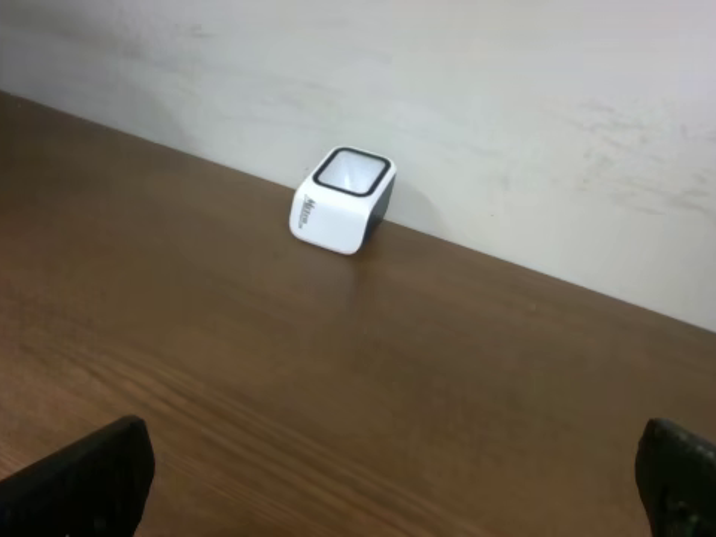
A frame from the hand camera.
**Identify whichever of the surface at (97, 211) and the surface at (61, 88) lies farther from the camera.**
surface at (61, 88)

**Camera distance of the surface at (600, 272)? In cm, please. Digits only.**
58.2

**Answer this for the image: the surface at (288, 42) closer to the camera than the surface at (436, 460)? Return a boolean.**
False

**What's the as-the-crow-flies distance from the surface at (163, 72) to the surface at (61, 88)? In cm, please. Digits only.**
22.3

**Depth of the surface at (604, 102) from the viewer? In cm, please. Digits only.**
50.8

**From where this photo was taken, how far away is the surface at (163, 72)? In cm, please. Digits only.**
72.7

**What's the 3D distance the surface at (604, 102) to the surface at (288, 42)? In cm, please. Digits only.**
39.4

